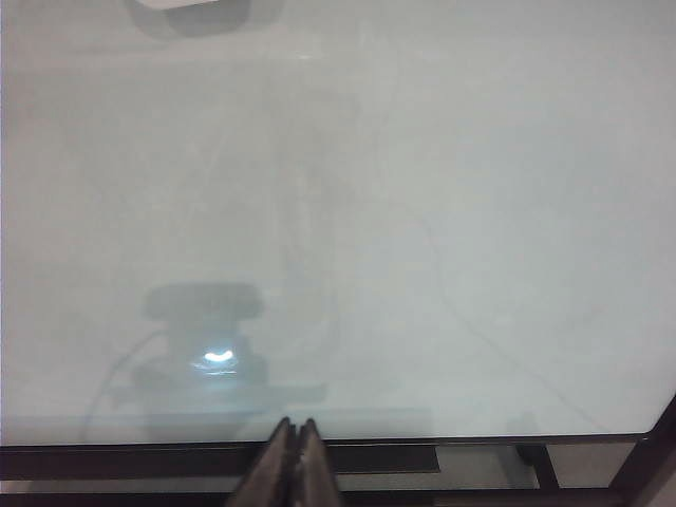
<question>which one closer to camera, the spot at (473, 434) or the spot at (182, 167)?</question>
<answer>the spot at (182, 167)</answer>
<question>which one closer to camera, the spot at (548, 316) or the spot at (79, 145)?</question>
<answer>the spot at (79, 145)</answer>
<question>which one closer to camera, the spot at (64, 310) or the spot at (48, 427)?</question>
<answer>the spot at (64, 310)</answer>
